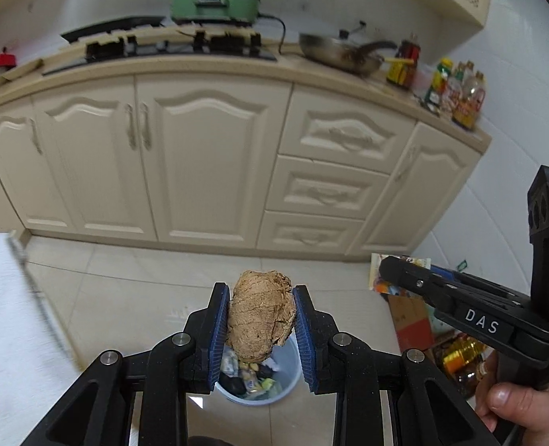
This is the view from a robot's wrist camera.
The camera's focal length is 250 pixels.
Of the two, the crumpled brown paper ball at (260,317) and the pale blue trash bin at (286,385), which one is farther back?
the pale blue trash bin
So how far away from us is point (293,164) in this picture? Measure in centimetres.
around 83.9 cm
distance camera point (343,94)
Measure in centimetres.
around 65.8 cm
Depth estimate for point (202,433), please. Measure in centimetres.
around 58.3 cm
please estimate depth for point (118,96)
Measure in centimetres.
around 58.4 cm
